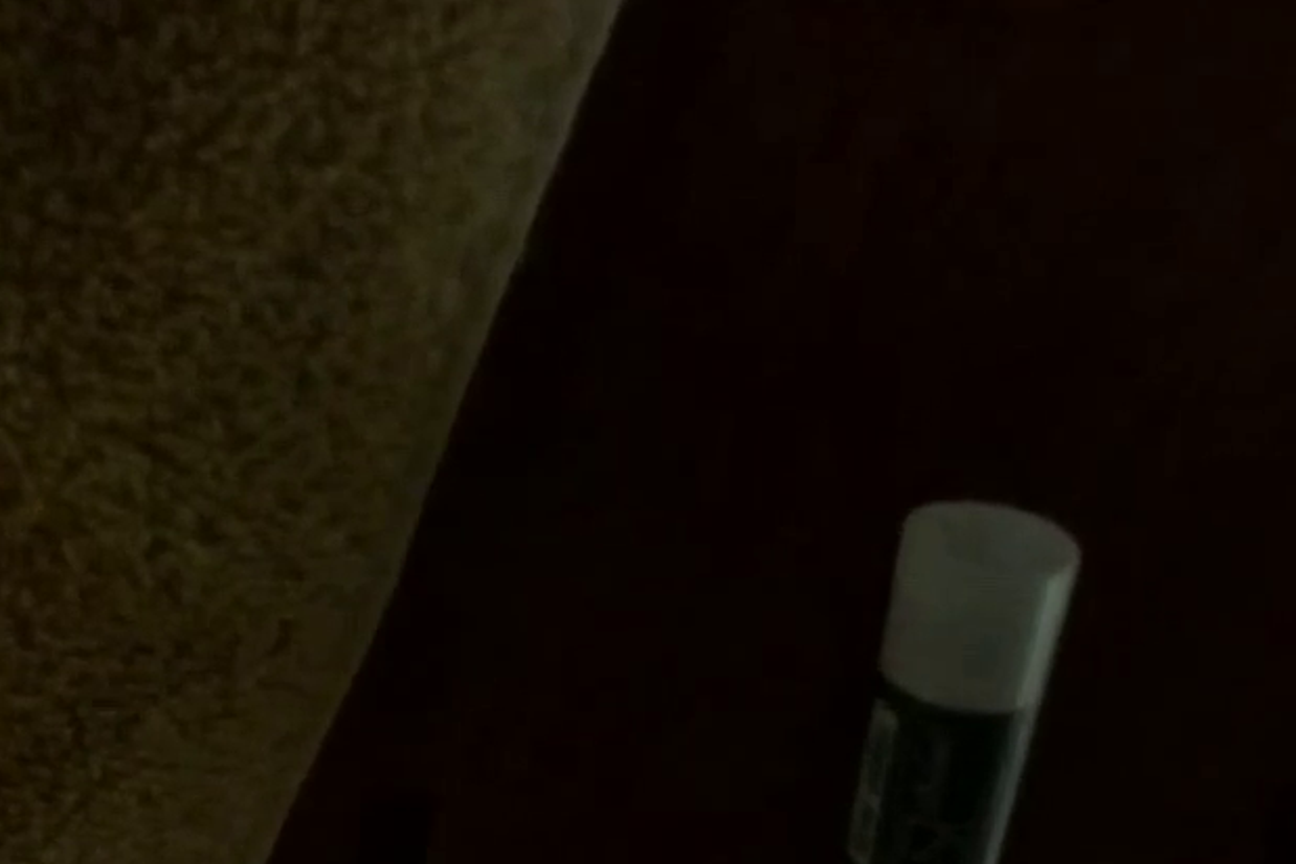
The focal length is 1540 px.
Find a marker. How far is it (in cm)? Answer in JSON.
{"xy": [985, 557], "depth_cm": 15.9}
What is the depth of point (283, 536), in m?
0.155
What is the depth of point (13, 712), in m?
0.160
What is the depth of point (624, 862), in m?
0.187
